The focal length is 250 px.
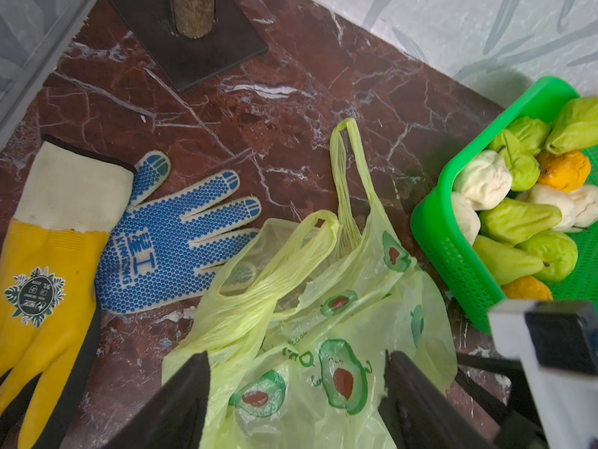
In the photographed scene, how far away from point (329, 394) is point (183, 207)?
228 mm

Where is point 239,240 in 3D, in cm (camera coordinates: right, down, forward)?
(-6.6, 1.7, 28.1)

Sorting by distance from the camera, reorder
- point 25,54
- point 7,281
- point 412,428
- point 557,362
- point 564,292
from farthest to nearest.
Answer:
point 564,292, point 25,54, point 7,281, point 557,362, point 412,428

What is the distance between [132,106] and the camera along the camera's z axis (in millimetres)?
284

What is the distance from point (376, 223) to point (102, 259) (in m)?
0.28

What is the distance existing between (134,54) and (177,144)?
0.12m

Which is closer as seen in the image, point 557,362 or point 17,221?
point 557,362

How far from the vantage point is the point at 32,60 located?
0.30 meters

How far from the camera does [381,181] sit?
14.46 inches

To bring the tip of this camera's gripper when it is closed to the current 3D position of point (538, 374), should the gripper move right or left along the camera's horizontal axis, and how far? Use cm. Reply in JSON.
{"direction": "right", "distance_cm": 14.1}

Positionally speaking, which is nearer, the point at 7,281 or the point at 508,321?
the point at 508,321

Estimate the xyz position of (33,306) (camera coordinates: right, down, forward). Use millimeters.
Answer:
(-210, 60, 198)

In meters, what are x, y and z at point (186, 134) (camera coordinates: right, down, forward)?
(-0.133, -0.099, 0.296)

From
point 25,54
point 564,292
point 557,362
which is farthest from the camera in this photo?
point 564,292

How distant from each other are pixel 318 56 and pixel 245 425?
0.45m

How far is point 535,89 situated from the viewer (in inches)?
14.40

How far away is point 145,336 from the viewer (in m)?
0.24

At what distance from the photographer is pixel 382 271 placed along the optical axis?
254mm

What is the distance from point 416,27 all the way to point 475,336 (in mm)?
478

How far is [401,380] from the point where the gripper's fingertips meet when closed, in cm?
3.8

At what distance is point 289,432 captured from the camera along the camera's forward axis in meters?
0.23

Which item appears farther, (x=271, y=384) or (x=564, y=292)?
(x=564, y=292)

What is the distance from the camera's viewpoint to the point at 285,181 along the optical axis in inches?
12.66

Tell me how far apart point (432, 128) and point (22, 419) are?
56.2 centimetres

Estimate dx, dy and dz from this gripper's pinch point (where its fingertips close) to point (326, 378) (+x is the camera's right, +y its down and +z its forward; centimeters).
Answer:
(2.6, 8.3, 13.7)

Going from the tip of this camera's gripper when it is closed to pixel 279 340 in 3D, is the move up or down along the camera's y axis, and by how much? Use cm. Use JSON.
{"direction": "down", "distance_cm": 5.4}

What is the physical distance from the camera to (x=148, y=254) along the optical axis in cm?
25.2
